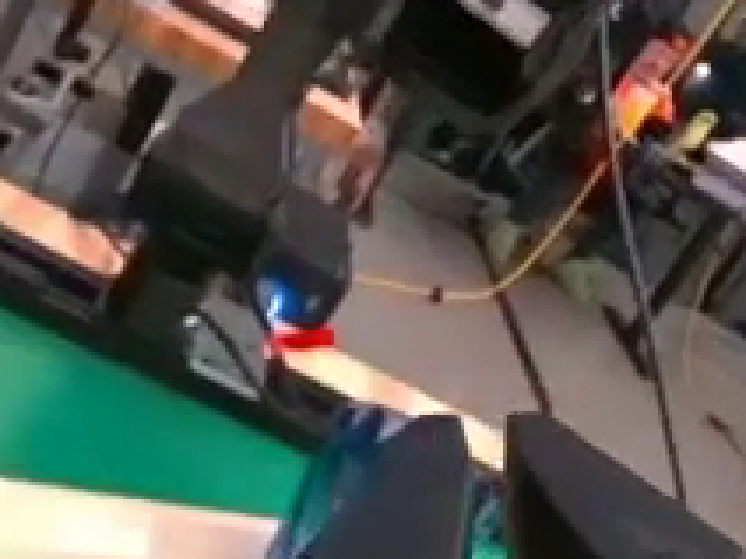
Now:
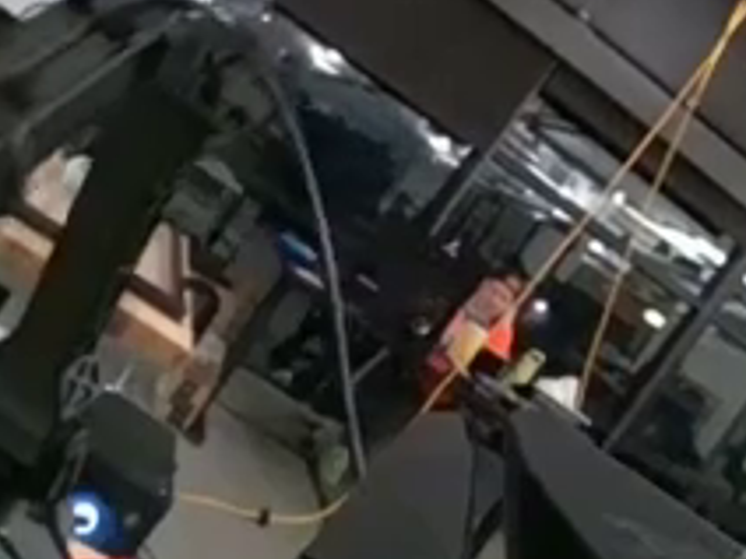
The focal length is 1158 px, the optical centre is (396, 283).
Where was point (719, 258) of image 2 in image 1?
out of view
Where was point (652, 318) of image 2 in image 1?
out of view
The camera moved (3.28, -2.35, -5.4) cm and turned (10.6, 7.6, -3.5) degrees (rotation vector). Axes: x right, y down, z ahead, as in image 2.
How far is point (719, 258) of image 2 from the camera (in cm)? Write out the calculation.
Match in image 1: out of view, so can't triangulate
Depth ≈ 468.4 cm
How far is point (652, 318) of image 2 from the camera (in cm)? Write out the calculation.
Match in image 1: out of view, so can't triangulate
Depth ≈ 468.8 cm
